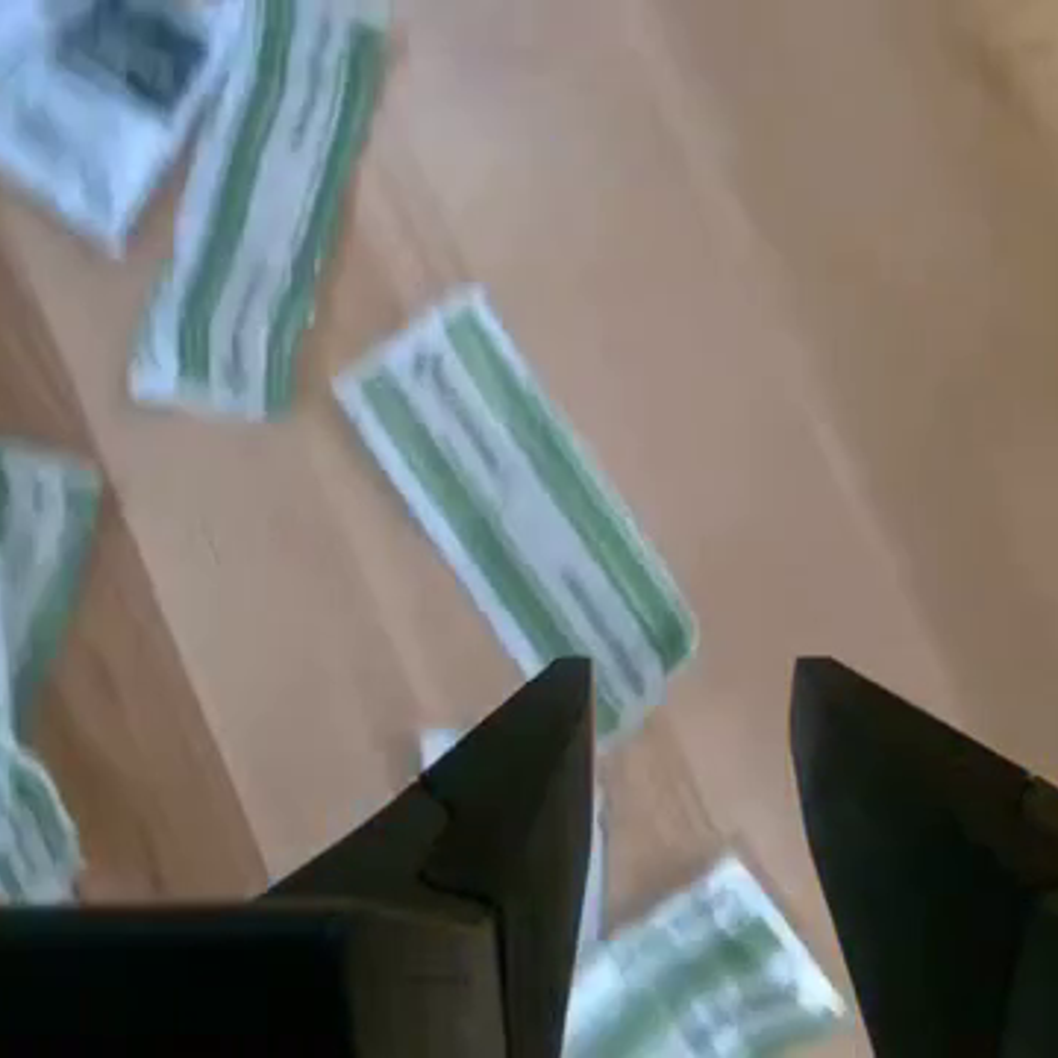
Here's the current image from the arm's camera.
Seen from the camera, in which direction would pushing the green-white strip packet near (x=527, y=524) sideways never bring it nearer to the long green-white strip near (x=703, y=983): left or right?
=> Left.
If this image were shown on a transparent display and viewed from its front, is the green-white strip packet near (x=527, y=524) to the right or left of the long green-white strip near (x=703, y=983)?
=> Left.
